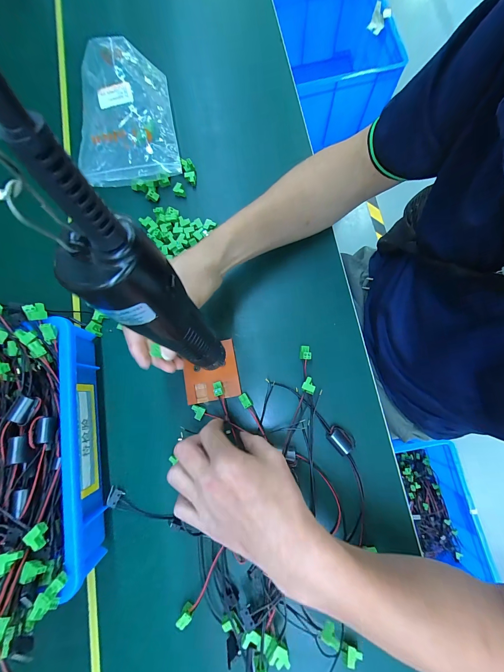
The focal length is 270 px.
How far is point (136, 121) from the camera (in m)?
0.395
